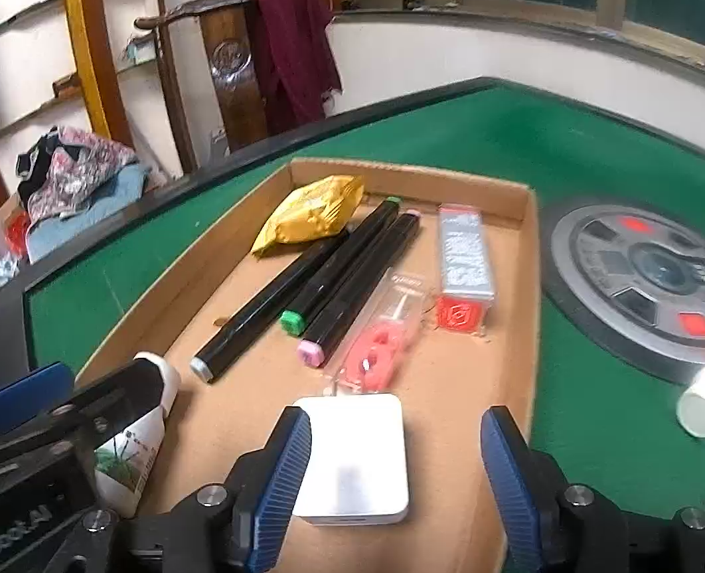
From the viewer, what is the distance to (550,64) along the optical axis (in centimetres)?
109.3

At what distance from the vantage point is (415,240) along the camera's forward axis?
28.2 cm

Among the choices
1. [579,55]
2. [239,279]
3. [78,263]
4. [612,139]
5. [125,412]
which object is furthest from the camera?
[579,55]

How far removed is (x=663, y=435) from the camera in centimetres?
15.2

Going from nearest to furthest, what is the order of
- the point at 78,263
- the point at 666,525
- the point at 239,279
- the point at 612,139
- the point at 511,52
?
the point at 666,525, the point at 239,279, the point at 78,263, the point at 612,139, the point at 511,52

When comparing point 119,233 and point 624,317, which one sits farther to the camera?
point 119,233

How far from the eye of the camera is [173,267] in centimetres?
23.3

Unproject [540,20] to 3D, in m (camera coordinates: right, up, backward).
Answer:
(0.591, 0.906, -1.053)

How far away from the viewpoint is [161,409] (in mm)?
173

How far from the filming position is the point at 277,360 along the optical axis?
0.694 ft

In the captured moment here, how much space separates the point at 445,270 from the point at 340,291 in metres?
0.06

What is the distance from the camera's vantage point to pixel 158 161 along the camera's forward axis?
1762mm

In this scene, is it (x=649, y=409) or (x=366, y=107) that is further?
(x=366, y=107)

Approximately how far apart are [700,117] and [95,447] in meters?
1.40

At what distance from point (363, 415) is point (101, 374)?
0.464 ft

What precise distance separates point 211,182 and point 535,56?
123.2 cm

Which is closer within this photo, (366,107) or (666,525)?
(666,525)

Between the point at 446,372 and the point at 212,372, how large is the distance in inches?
4.69

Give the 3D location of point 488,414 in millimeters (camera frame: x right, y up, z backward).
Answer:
(37, -35, -105)

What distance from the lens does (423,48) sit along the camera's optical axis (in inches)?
55.68

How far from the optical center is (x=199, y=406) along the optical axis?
194mm

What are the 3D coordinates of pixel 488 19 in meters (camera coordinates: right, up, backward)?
(0.447, 0.953, -1.163)

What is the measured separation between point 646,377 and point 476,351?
0.10 meters
